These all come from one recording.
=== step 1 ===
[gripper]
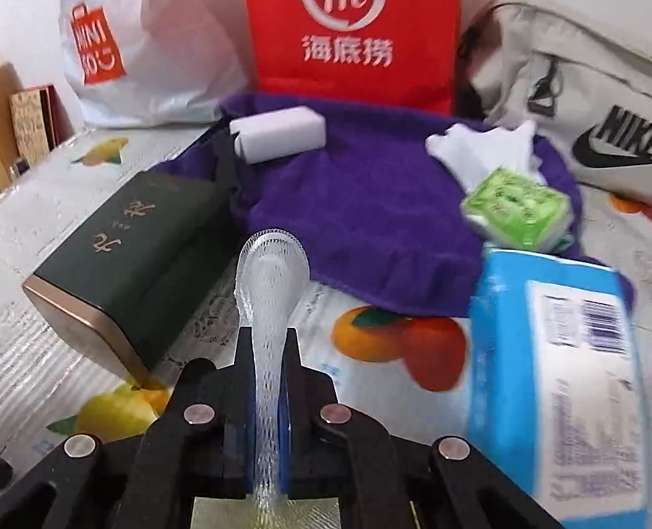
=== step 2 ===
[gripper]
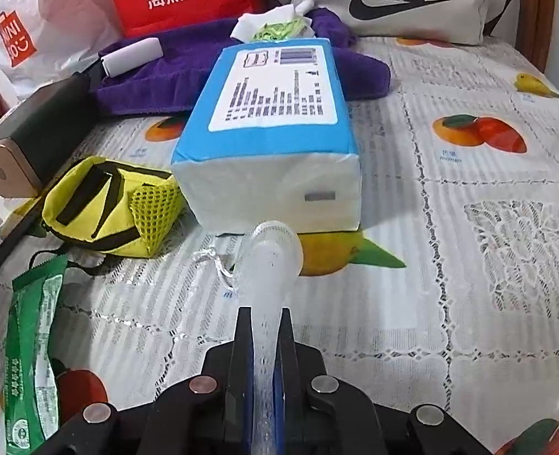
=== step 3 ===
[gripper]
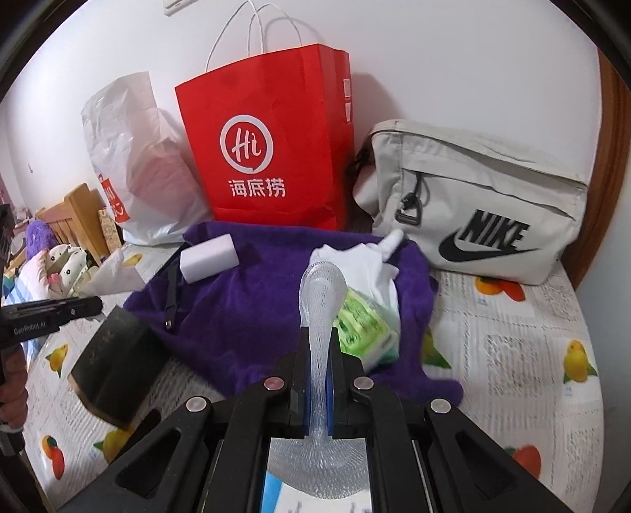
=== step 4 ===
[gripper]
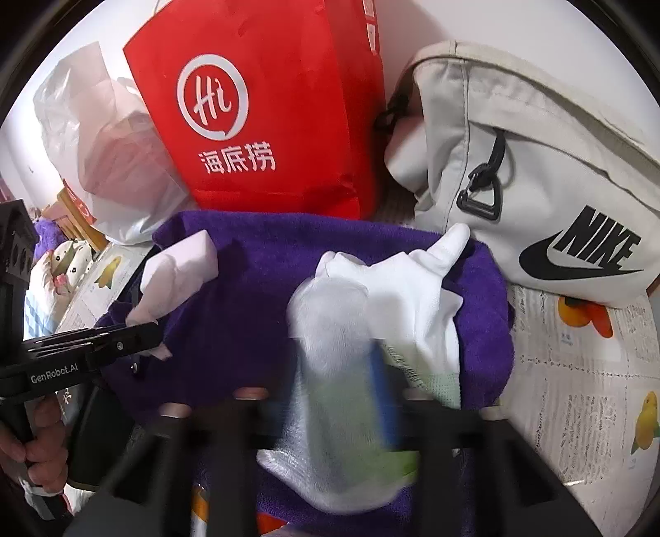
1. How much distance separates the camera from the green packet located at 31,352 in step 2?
Close to 13.4 centimetres.
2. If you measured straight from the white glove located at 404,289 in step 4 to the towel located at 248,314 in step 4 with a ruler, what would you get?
That's roughly 13.1 centimetres.
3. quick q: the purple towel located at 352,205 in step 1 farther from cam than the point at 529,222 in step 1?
Yes
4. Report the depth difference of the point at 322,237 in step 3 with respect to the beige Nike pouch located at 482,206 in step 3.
The gap is 9.4 centimetres.
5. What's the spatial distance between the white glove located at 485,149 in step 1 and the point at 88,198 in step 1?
37.6 centimetres
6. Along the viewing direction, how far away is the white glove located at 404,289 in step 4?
That's 13.9 centimetres.
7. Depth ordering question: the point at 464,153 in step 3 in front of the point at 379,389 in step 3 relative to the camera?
No
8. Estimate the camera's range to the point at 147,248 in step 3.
42.7 centimetres or so.
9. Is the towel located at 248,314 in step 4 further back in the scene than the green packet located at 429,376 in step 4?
Yes
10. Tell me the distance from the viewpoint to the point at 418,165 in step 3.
Depth: 25.7 centimetres.
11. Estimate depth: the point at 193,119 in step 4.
About 17.3 centimetres from the camera.
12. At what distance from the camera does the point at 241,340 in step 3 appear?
Somewhere near 24.6 centimetres.
